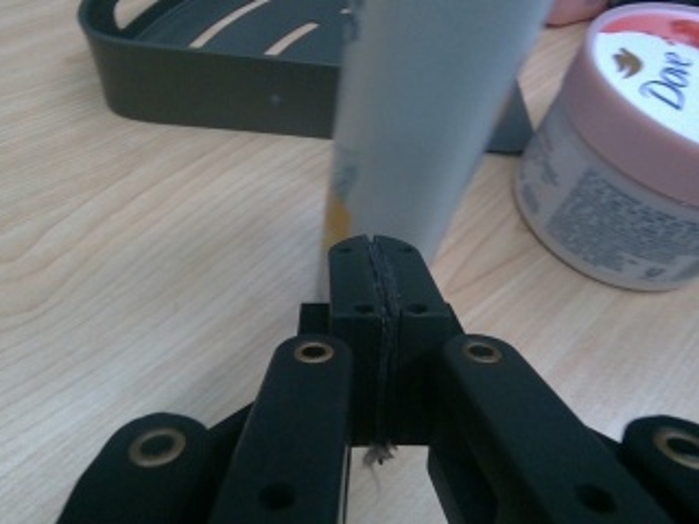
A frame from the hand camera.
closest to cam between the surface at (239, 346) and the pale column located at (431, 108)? The nearer one is the pale column located at (431, 108).
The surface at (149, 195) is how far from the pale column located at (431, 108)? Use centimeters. Somewhere around 14.5 cm.
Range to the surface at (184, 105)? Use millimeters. It's 217 mm away.
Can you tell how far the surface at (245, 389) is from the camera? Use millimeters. Roughly 158 mm.
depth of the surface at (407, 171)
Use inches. I'd say 4.4 in.
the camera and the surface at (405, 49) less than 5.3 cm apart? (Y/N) N.
